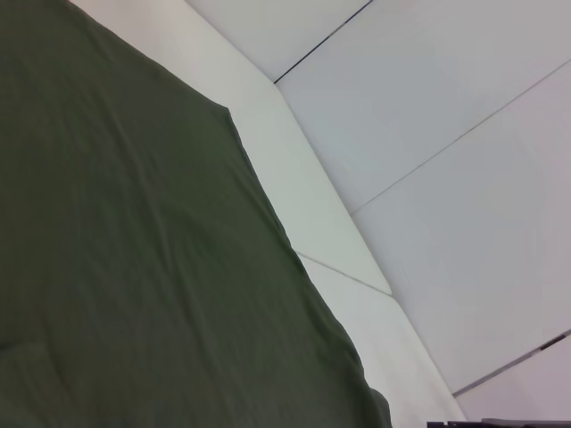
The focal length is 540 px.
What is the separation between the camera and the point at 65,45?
0.494 meters

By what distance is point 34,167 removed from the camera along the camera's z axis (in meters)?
0.361

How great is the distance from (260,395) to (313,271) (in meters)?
0.300

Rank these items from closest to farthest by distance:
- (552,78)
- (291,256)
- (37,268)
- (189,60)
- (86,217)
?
(37,268) → (86,217) → (291,256) → (189,60) → (552,78)

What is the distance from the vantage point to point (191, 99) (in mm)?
682

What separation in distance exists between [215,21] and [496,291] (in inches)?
27.76

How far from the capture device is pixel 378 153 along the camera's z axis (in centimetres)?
106.9

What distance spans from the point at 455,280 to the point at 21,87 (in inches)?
29.61

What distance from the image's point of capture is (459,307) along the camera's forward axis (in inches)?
36.28

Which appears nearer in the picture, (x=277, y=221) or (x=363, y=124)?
(x=277, y=221)

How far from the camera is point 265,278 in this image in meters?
0.553

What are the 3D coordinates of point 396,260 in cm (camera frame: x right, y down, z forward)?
(21.6, 8.0, 100.1)

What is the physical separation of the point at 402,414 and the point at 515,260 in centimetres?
37.4

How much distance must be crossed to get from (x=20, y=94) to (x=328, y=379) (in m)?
0.362

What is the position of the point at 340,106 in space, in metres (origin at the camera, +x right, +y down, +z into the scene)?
(0.128, -0.233, 1.141)

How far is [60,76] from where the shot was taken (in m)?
0.456

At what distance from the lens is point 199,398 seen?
13.92 inches

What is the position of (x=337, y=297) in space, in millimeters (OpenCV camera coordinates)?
(77, 105, 715)

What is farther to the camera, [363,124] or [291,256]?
[363,124]

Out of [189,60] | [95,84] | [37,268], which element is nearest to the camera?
[37,268]

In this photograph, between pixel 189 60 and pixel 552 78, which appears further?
pixel 552 78

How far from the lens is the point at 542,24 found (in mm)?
948

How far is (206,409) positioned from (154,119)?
31.8cm
